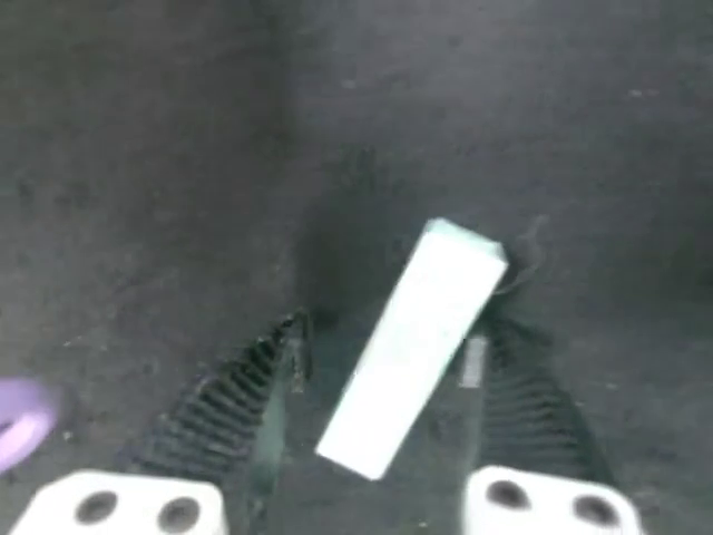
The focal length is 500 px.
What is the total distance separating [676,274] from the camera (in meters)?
0.11

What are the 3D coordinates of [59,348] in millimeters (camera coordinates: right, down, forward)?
(-80, 24, 140)

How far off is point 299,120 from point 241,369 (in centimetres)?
5.5

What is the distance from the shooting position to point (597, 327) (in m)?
0.12

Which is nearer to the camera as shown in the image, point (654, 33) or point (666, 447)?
point (654, 33)

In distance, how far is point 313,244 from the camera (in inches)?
4.73

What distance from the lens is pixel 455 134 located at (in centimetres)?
10.8

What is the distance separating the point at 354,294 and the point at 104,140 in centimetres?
6.8

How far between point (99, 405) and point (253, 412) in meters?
0.07

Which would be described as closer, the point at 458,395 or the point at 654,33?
the point at 654,33

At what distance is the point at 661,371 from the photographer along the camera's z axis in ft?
0.40

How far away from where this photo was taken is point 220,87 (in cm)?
11.0

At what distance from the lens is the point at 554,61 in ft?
0.33

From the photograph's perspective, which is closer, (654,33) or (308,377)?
(654,33)

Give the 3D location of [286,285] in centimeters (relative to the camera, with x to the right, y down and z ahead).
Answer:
(-1.6, 0.6, 12.5)

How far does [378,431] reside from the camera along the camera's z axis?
4.93 inches

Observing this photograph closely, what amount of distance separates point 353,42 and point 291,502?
4.95 inches

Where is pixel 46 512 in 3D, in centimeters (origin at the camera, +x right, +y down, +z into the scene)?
(-4.3, 3.6, 7.2)

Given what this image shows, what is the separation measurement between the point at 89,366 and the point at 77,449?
32mm

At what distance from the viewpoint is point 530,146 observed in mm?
107
